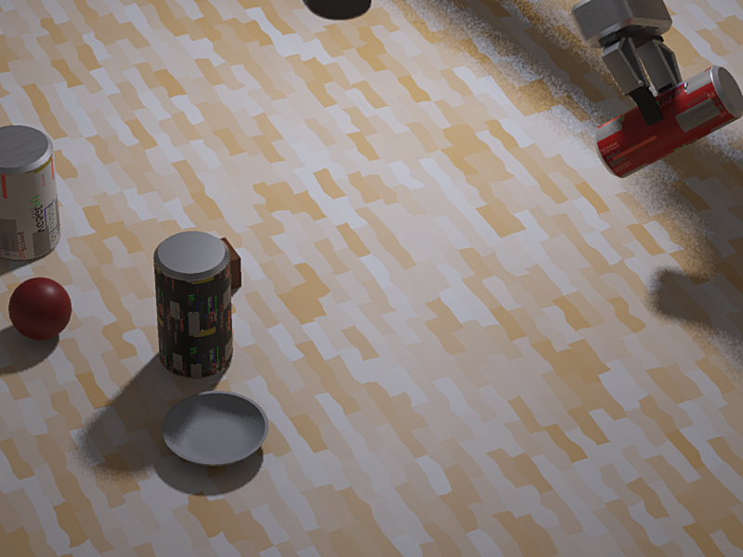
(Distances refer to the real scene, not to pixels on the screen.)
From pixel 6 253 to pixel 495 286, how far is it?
46.0 cm

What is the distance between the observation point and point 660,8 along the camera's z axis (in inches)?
83.84

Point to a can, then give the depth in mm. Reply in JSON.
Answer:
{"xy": [678, 126], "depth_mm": 2071}

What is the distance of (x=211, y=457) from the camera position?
1.972m

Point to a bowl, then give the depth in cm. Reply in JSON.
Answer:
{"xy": [215, 428], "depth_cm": 200.0}

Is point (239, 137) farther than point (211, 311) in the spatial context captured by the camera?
Yes

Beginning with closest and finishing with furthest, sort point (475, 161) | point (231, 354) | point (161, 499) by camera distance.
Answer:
point (161, 499) → point (231, 354) → point (475, 161)

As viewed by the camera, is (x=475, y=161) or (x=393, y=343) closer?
(x=393, y=343)

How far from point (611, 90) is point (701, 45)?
0.442 ft

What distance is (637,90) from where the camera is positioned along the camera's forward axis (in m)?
2.065

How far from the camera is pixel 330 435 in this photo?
2000 millimetres

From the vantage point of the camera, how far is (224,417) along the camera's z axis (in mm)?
2010

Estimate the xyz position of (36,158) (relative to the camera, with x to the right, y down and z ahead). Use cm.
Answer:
(-30.7, -11.0, 211.8)

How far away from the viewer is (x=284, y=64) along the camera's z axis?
243.2cm

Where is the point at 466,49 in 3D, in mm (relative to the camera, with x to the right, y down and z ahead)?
(101, -244, 2458)

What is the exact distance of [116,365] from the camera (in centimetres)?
206.6

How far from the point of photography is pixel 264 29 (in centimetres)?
248.2

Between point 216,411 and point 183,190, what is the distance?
1.069 ft

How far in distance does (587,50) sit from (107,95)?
512 millimetres
